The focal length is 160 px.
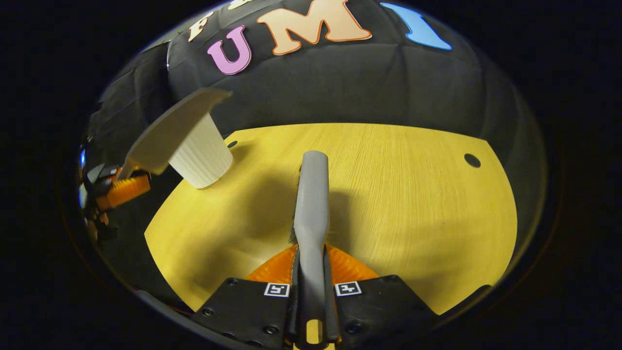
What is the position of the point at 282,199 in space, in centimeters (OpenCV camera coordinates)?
(-5.9, 4.7, 30.4)

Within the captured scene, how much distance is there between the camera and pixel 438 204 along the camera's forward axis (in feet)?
0.668

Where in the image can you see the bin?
(204, 156)

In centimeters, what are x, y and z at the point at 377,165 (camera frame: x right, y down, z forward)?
(13.8, -3.3, 31.0)

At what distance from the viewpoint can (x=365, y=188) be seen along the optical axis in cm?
27.3

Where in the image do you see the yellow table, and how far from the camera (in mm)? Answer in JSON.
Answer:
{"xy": [398, 194], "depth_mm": 245}

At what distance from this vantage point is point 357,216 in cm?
23.5

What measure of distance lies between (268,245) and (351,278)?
0.631 feet

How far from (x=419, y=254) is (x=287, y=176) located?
1.020ft

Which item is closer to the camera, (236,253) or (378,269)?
(378,269)

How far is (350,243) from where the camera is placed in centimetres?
20.4

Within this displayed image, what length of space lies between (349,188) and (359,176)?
0.129ft

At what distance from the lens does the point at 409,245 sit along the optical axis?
6.83 inches

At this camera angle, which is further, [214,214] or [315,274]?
[214,214]

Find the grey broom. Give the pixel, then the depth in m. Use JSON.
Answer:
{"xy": [311, 194], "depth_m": 0.137}

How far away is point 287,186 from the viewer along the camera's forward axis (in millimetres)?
326

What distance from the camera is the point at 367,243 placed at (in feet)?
0.646

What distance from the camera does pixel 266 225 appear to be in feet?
0.874

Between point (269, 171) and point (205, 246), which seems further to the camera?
point (269, 171)

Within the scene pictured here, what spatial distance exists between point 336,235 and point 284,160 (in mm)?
261
